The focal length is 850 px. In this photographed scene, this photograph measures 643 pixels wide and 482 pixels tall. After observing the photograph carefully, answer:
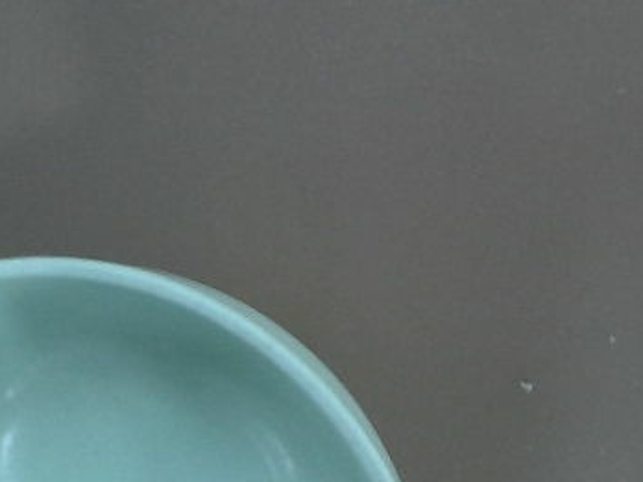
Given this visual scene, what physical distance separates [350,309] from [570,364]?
5.4 centimetres

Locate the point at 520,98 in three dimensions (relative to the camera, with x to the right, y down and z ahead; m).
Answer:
(0.046, -0.033, 0.196)

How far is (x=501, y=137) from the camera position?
0.646 feet

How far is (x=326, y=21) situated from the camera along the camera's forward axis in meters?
0.195

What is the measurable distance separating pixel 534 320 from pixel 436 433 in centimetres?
3.6

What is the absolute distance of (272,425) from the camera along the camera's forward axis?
0.201m

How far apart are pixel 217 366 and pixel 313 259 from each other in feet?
0.108

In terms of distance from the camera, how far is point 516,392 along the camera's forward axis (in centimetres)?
20.5

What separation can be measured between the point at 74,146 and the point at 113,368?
0.052 meters

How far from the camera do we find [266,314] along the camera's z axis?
205mm

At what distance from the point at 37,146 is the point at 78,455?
0.237 feet

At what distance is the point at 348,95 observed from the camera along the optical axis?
197 mm

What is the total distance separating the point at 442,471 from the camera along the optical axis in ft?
0.683

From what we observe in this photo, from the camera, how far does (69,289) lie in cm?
19.1

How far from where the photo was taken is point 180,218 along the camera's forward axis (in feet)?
0.667

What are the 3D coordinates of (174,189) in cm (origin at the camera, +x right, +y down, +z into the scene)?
(-3.5, -1.2, 20.2)

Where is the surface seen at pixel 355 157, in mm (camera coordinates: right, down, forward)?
(8, -20, 199)

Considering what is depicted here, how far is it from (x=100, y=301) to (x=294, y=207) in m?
0.048
